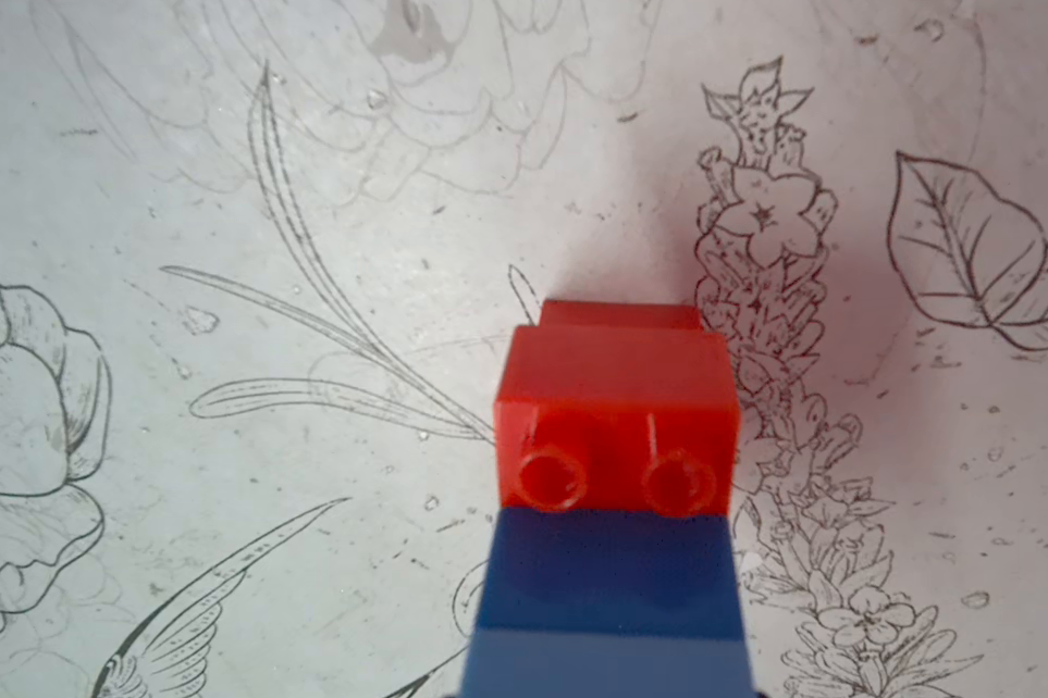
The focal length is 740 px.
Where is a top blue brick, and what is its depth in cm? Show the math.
Pixel: (586, 572)
Edges: (487, 568), (734, 577)
Span in pixels = √((734 − 487)² + (577 − 568)²) = 247 px
Physical span ≈ 3.0 cm
Distance from the camera = focal length × physical span ÷ span in pixels = 740 × 3.0 ÷ 247 = 9.0 cm
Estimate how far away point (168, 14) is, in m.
0.129
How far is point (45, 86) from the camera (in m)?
0.135
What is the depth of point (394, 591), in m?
0.191
